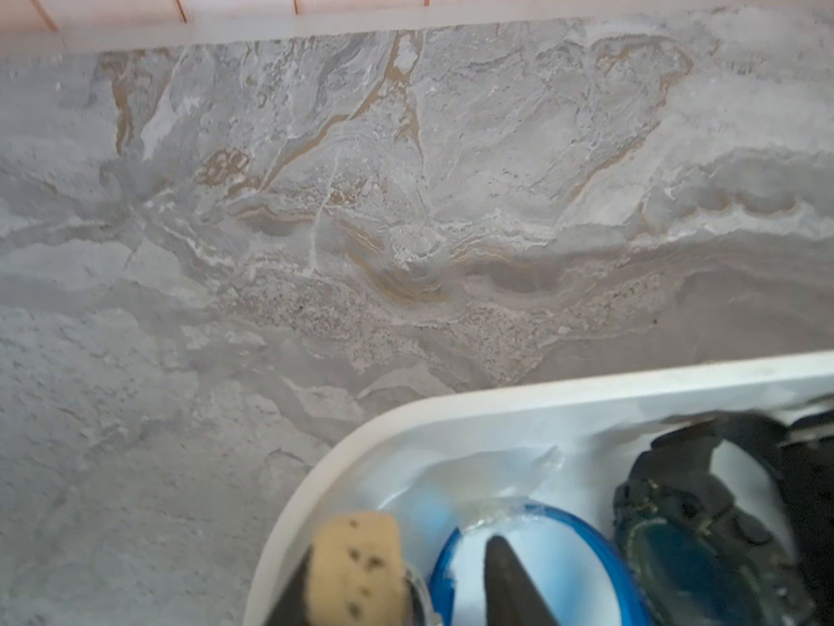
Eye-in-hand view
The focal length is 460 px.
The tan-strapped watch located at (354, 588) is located 0.8 in from the end effector's fingertips.
